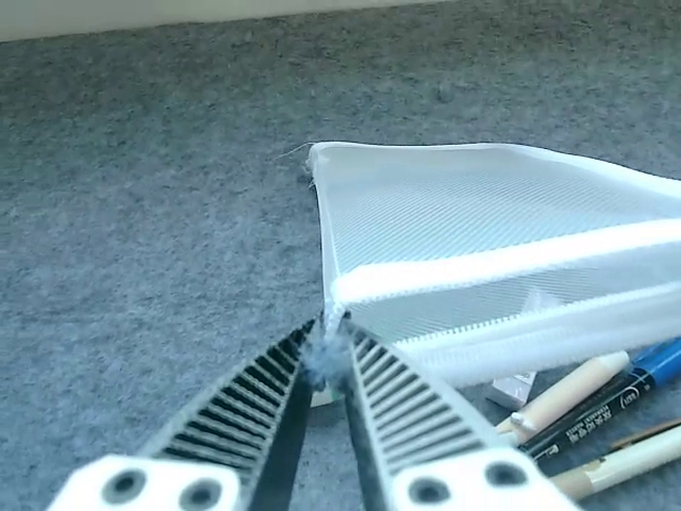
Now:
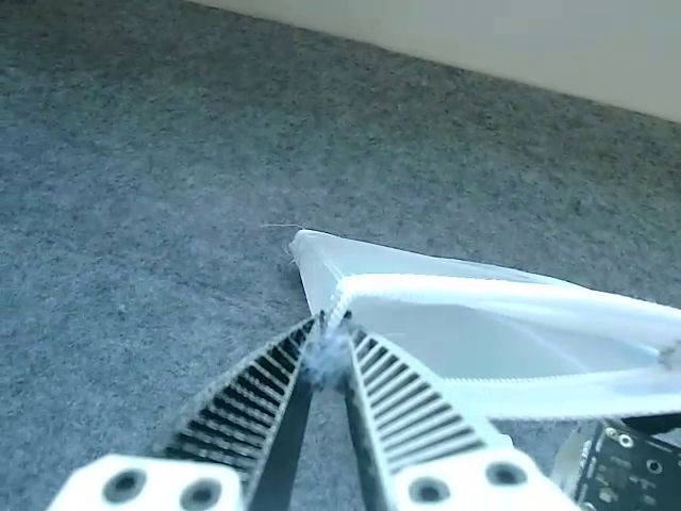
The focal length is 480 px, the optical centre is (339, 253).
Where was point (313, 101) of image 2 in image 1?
[135, 91]
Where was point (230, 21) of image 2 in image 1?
[27, 50]
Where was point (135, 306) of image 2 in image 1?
out of view
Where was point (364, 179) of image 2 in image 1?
[212, 144]
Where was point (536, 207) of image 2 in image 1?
[399, 110]
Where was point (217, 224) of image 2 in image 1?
[56, 244]
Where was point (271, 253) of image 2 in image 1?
[127, 251]
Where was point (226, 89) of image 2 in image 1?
[35, 112]
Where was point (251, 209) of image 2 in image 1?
[92, 215]
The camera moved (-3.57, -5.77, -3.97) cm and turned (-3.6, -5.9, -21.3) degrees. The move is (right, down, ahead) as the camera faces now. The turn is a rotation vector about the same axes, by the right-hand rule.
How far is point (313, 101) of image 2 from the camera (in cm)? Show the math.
Match in image 1: (135, 91)
Lens distortion: small
Without the rotation = (135, 91) rotated by (3.6, 5.9, 21.3) degrees = (262, 8)
Parallax in y = 8 - 101 = -93 px
Pixels from centre = 8 - 253 = -245 px
Depth = (focal length · move down - pixels from centre · move ahead) / parallax = (480 · (-5.77) - (-245) · (-3.97)) / (-93) = (-2769.6 - 972.65) / (-93) = -3742.25 / (-93) = 40.2 cm
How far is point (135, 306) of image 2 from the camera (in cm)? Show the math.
Match in image 1: out of view, so can't triangulate
Estimated depth ≈ 30.4 cm
